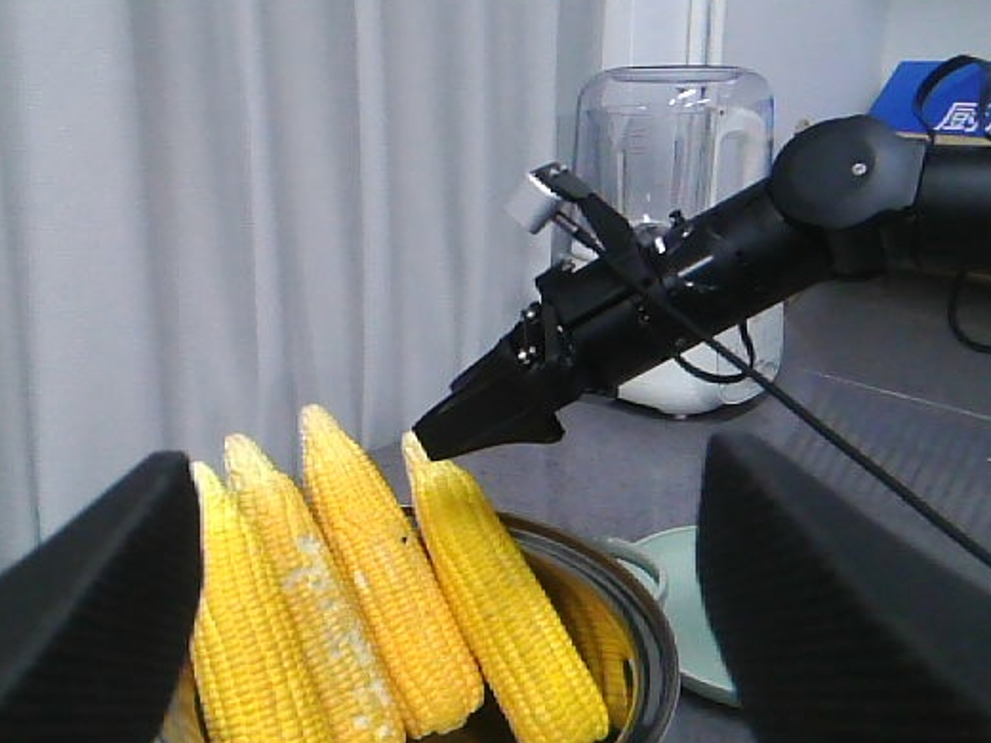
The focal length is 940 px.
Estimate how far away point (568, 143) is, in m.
1.05
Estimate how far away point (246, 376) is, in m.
0.83
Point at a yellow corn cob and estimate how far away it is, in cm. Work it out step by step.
Pixel: (368, 532)
Endpoints: (317, 406), (455, 729)
Size in pixels = √((455 - 317)² + (729 - 406)²) = 351 px
Physical size ≈ 18.1 cm
Distance = focal length × physical size / size in pixels = 940 × 18.1 / 351 = 48.5 cm
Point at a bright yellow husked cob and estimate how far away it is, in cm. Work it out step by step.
Pixel: (351, 681)
Endpoints: (290, 609), (345, 587)
Size in pixels = √((345 - 290)² + (609 - 587)²) = 59 px
Physical size ≈ 2.9 cm
Distance = focal length × physical size / size in pixels = 940 × 2.9 / 59 = 46.2 cm
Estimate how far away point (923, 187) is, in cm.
40.2
